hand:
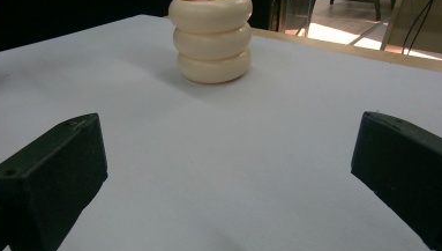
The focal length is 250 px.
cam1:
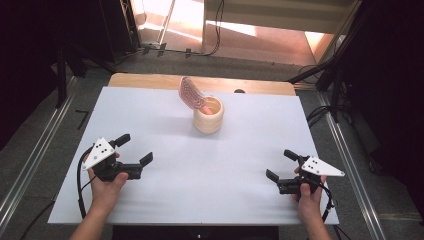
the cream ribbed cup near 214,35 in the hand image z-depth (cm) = 29
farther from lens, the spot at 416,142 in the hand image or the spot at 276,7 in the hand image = spot at 276,7 in the hand image
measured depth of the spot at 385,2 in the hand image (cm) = 326
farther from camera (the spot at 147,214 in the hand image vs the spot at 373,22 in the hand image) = spot at 373,22 in the hand image
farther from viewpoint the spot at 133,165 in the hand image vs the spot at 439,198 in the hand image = spot at 133,165 in the hand image
